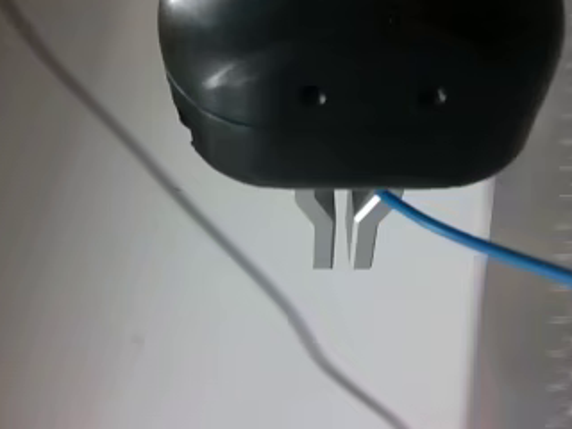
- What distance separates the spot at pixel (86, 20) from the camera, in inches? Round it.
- 23 inches
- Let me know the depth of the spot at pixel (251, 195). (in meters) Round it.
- 0.46 meters
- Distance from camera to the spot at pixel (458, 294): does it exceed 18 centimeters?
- yes
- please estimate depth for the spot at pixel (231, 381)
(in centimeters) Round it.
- 40 centimeters
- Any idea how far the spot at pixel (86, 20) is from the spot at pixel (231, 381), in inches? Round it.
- 16 inches
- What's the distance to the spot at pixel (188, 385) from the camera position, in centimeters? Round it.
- 42 centimeters
